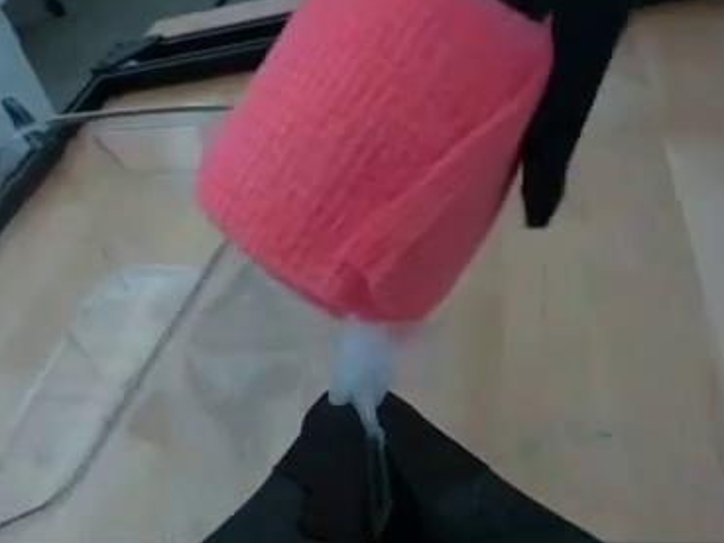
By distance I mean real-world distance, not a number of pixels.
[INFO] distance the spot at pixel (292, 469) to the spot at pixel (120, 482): 253 mm
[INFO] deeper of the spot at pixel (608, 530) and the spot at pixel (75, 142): The spot at pixel (75, 142)
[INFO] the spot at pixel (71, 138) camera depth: 574 mm
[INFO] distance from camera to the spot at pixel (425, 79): 100 mm
